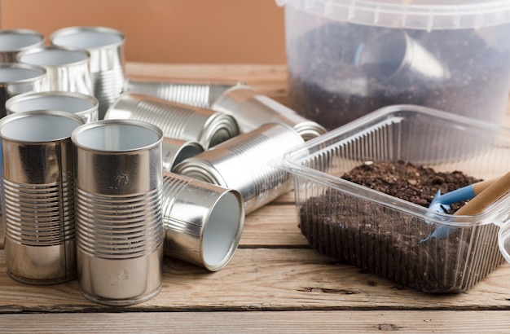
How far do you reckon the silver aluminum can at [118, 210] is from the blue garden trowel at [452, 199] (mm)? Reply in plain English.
In the real scene, the silver aluminum can at [118, 210] and the blue garden trowel at [452, 199] are separated by 280 mm, point to point.

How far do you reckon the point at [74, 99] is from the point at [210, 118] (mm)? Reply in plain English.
In the real scene, the point at [74, 99] and the point at [210, 118] are separated by 151 mm, point to point.

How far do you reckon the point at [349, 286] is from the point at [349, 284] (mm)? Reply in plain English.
In the real scene, the point at [349, 286] and the point at [349, 284] are separated by 2 mm, point to point.

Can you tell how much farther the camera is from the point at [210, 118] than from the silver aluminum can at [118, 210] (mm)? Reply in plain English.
Relative to the camera, the point at [210, 118] is deeper than the silver aluminum can at [118, 210] by 233 mm.

